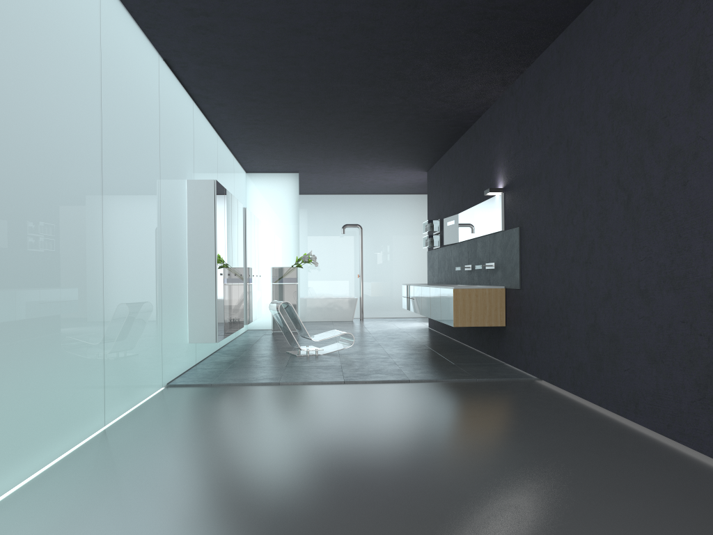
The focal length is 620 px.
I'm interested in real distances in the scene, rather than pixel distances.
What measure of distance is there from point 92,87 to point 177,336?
3607mm

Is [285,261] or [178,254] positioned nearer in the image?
[178,254]

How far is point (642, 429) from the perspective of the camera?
16.2 ft

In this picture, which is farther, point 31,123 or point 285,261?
point 285,261

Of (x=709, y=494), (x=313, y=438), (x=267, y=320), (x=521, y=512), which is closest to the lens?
(x=521, y=512)

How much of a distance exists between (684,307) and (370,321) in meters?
13.3

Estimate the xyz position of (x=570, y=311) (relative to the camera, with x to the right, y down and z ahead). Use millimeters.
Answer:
(2208, 317, 6366)

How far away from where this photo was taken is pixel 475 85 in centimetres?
827

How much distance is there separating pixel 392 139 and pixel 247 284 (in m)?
3.84

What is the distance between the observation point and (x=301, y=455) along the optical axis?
14.2ft

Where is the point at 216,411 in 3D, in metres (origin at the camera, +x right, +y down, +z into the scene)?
(-1.31, 1.22, 5.79)

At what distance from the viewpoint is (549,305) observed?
22.9 feet

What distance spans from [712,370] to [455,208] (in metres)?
8.11

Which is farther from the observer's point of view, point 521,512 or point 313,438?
point 313,438

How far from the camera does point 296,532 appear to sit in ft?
9.84

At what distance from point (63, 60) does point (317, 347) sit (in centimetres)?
643

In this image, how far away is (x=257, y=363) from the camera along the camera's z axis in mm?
8940

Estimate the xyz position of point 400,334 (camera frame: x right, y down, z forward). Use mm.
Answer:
(961, 1153, 13424)

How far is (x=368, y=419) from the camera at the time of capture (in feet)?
17.8

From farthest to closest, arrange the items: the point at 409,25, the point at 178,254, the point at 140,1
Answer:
the point at 178,254
the point at 409,25
the point at 140,1

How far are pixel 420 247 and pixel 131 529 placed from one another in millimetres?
16300

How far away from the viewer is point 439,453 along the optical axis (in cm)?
434

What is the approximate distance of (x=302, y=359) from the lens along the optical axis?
9351 mm
